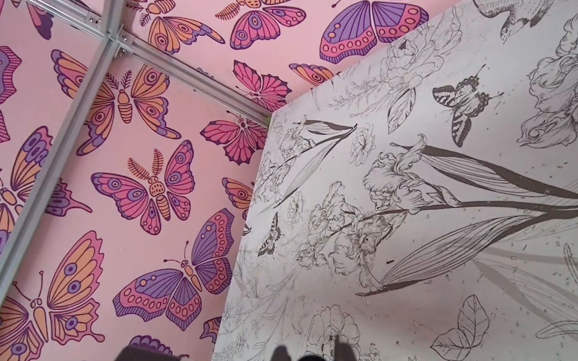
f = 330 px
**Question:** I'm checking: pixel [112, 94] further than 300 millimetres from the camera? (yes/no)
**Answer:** yes

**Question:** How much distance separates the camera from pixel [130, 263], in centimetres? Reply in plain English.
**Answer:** The depth of pixel [130, 263] is 72.0 centimetres.

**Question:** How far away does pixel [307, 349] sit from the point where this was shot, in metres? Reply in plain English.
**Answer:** The camera sees pixel [307, 349] at a depth of 0.470 metres.

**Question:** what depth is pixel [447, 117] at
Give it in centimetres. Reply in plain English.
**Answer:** In camera coordinates, pixel [447, 117] has a depth of 39.1 centimetres.

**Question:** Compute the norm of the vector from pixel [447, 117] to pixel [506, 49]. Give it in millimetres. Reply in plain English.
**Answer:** The direct distance between pixel [447, 117] and pixel [506, 49] works out to 89 millimetres.

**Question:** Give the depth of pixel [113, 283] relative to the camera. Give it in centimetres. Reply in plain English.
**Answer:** The camera is separated from pixel [113, 283] by 70.1 centimetres.

